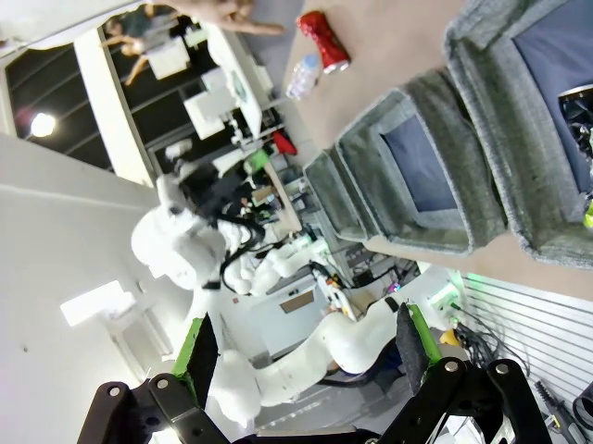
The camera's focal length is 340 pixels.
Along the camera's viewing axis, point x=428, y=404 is 8.3 cm out.
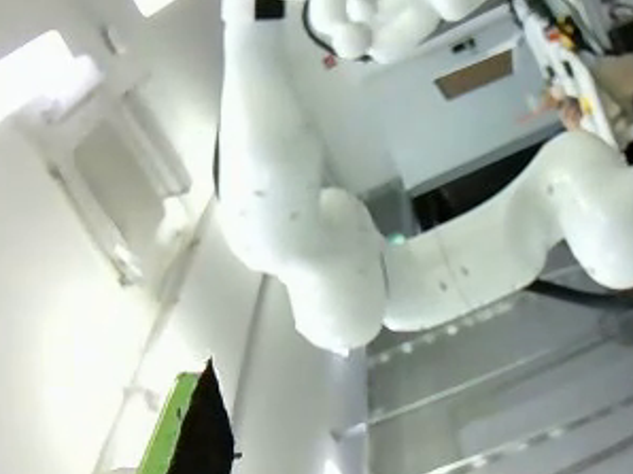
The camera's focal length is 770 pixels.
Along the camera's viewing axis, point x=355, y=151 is 558.5 cm out.
